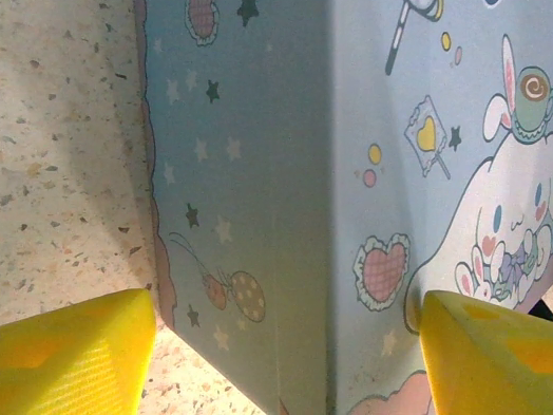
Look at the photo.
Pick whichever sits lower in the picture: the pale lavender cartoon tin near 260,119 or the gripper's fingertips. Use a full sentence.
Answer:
In the picture, the gripper's fingertips appear lower than the pale lavender cartoon tin near 260,119.
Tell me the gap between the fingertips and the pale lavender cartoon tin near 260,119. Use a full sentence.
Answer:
The gap from the gripper tips to the pale lavender cartoon tin near 260,119 is around 4.6cm.
